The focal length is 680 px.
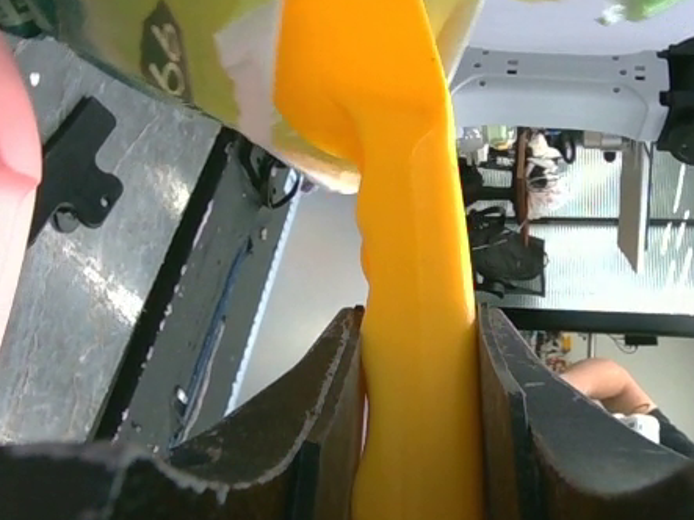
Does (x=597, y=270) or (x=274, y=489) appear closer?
(x=274, y=489)

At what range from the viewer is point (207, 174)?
53.6 cm

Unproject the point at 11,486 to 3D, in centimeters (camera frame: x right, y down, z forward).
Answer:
(-1.6, 1.1, 3.5)

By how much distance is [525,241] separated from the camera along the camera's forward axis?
13.345ft

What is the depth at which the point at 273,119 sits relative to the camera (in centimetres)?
16.8

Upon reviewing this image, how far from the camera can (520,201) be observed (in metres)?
3.903

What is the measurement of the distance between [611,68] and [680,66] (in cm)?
5.6

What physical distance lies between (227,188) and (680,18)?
21.58 inches

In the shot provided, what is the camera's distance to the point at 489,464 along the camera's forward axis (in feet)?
0.334

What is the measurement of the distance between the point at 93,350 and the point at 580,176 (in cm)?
398.0

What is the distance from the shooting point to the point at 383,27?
151 mm

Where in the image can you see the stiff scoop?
[383, 86]

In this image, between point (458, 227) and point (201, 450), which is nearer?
point (201, 450)

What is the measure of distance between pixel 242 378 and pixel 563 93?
1.164 ft

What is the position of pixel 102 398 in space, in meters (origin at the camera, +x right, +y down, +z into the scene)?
(-0.143, 0.082, 0.426)

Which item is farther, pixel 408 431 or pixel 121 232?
pixel 121 232

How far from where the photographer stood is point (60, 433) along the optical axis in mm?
392

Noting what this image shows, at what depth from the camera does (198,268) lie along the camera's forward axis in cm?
51.7
